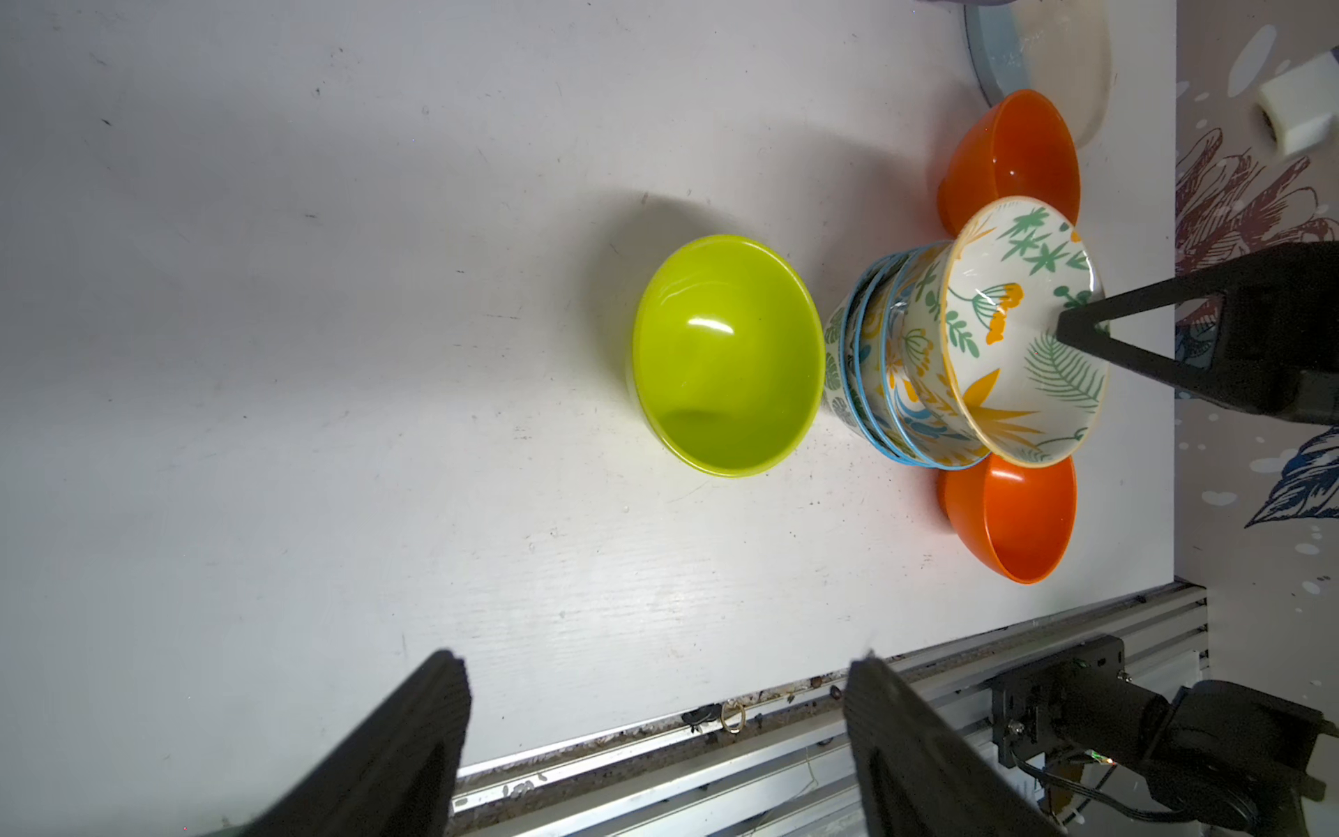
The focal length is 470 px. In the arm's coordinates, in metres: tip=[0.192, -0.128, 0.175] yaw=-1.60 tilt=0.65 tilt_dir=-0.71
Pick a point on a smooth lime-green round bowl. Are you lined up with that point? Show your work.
Smooth lime-green round bowl: at (727, 333)
Going straight down, the gripper lands at: (527, 522)
Error right in the picture ≈ 0.109 m
Error up in the picture ≈ 0.096 m
Picture right, in the arm's axes = (cos(yaw), sin(yaw)) = (cos(-1.60), sin(-1.60)) = (-0.029, -1.000)
Picture up, in the arm's axes = (-sin(yaw), cos(yaw)) = (1.000, -0.029)
Move = error right × picture right + error up × picture up = 0.109 × (-0.029, -1.000) + 0.096 × (1.000, -0.029) = (0.093, -0.112) m
Goal = tip + move = (0.192, -0.128) + (0.093, -0.112) = (0.285, -0.240) m
Length of the move = √(0.093² + (-0.112)²) = 0.146 m
Lined up (within 0.02 m)? 0.146 ≥ 0.02, so no
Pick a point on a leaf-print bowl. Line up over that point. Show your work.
Leaf-print bowl: at (1011, 388)
Going straight down, the gripper lands at: (527, 522)
Error right in the picture ≈ 0.252 m
Error up in the picture ≈ 0.065 m
Picture right, in the arm's axes = (cos(yaw), sin(yaw)) = (cos(-1.60), sin(-1.60)) = (-0.029, -1.000)
Picture up, in the arm's axes = (-sin(yaw), cos(yaw)) = (1.000, -0.029)
Move = error right × picture right + error up × picture up = 0.252 × (-0.029, -1.000) + 0.065 × (1.000, -0.029) = (0.058, -0.254) m
Goal = tip + move = (0.192, -0.128) + (0.058, -0.254) = (0.250, -0.382) m
Length of the move = √(0.058² + (-0.254)²) = 0.261 m
Already lined up (within 0.02 m)? 0.261 ≥ 0.02, so no
